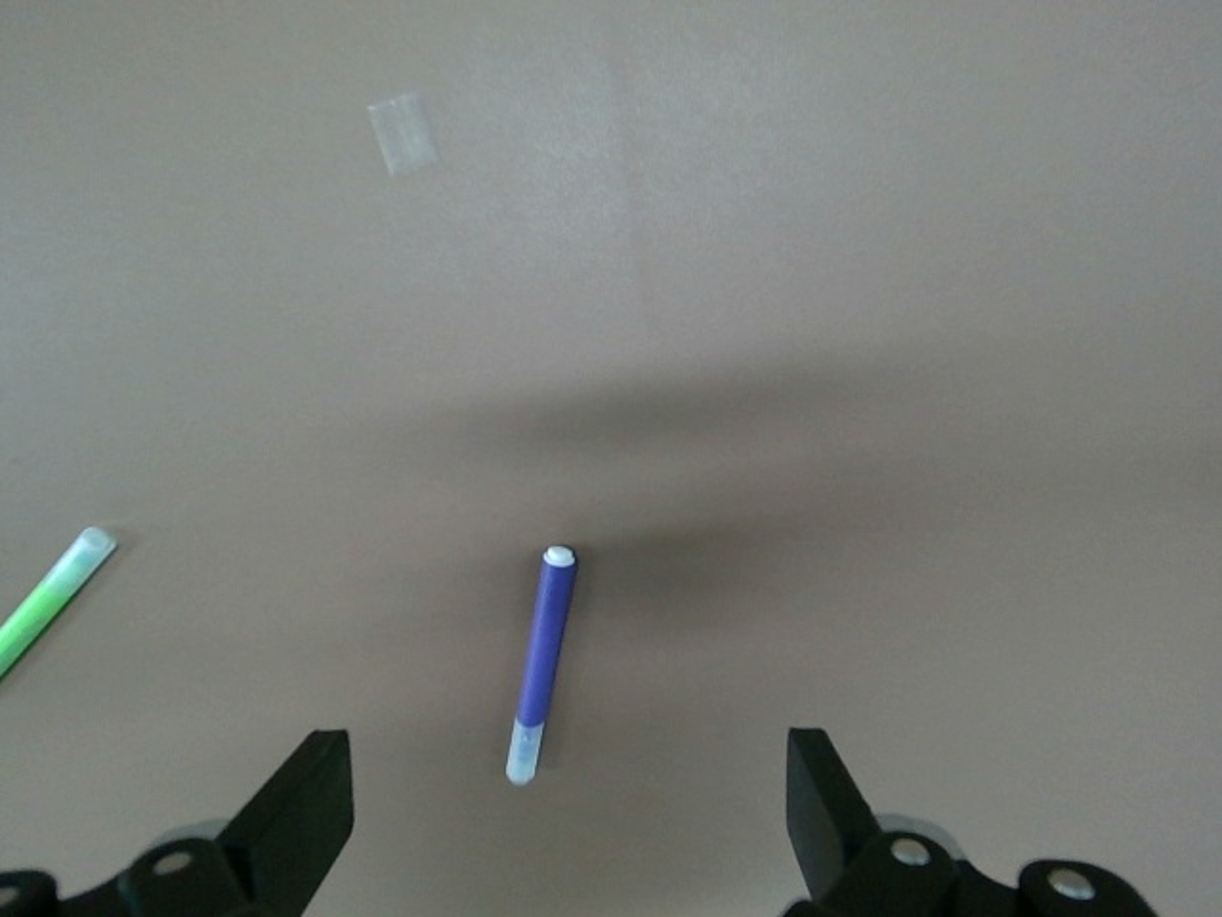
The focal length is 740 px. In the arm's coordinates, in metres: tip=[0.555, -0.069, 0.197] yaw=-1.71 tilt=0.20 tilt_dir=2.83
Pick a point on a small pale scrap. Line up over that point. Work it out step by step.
Small pale scrap: pixel (401, 125)
Where the gripper would land: (609, 479)
Offset right in the image ≈ -0.088 m
Offset up in the image ≈ 0.160 m
Image right, in the arm's axes = (cos(yaw), sin(yaw)) = (cos(-1.71), sin(-1.71)) = (-0.139, -0.990)
Image up, in the arm's axes = (-sin(yaw), cos(yaw)) = (0.990, -0.139)
Move = offset right × image right + offset up × image up = -0.088 × (-0.139, -0.990) + 0.160 × (0.990, -0.139) = (0.171, 0.065) m
New position = tip + move = (0.555, -0.069) + (0.171, 0.065) = (0.726, -0.004) m
Length of the move = √(0.171² + 0.065²) = 0.183 m
Lined up before moving (within 0.02 m)? 0.183 ≥ 0.02, so no
